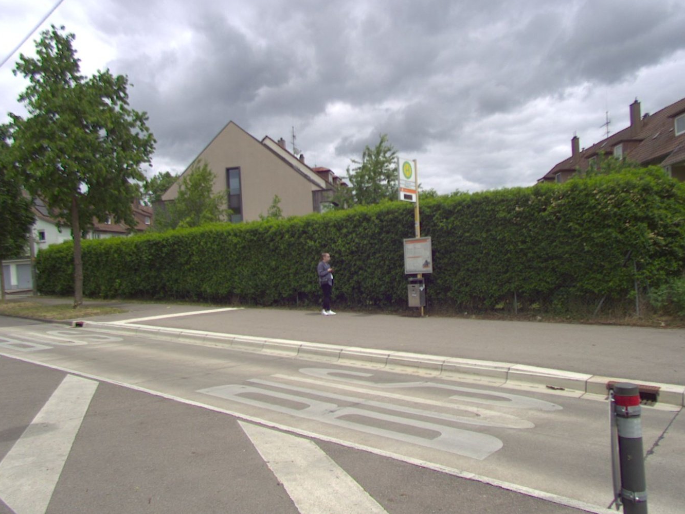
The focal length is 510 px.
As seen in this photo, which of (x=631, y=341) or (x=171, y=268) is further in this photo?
(x=171, y=268)

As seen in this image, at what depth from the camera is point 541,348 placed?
8181 mm

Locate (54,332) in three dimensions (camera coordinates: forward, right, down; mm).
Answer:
(14358, -8019, 2036)

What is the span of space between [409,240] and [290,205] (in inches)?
1008

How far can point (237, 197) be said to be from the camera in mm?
38851

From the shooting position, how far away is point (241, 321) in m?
13.8

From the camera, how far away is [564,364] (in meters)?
7.00

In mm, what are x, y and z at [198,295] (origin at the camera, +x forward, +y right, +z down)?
(20424, -5708, 1478)

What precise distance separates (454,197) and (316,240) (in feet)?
14.8

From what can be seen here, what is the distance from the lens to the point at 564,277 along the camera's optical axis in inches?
443

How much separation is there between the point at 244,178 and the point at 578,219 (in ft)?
101

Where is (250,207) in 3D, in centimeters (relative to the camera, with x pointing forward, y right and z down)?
(3858, -687, -356)

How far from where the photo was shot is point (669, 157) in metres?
29.3

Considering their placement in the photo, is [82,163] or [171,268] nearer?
[82,163]

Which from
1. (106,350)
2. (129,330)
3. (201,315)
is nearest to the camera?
(106,350)

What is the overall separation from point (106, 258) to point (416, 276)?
1783 centimetres

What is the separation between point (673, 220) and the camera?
10201 mm

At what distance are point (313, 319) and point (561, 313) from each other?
611cm

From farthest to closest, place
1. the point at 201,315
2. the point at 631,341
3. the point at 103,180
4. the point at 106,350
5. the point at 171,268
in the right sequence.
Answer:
the point at 171,268
the point at 103,180
the point at 201,315
the point at 106,350
the point at 631,341

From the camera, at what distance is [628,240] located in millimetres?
10292

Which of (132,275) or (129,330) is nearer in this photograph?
(129,330)

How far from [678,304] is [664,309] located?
0.92 feet

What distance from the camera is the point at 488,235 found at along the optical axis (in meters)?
12.2
